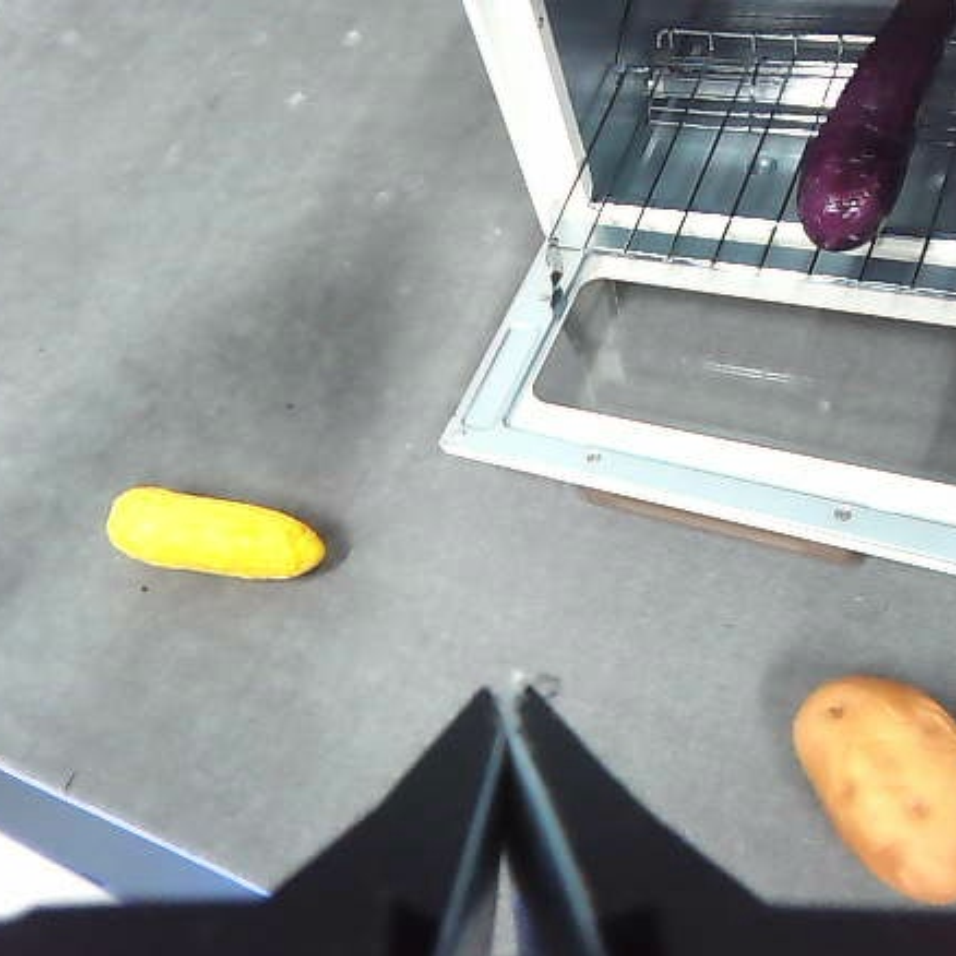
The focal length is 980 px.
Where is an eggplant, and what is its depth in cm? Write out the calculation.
Pixel: (863, 129)
Endpoints: (835, 106), (913, 132)
Apparent span = √((913 − 835)² + (132 − 106)²) = 82 px
Real span ≈ 3.7 cm
Distance = focal length × real span ÷ apparent span = 980 × 3.7 ÷ 82 = 44.2 cm
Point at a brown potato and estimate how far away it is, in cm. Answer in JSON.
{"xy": [898, 786], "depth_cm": 37.2}
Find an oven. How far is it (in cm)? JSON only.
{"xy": [538, 90], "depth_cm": 47.9}
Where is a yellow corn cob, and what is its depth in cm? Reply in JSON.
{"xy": [214, 535], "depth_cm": 52.7}
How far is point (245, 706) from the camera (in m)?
0.522
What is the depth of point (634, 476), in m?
0.493
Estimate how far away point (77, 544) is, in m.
0.601
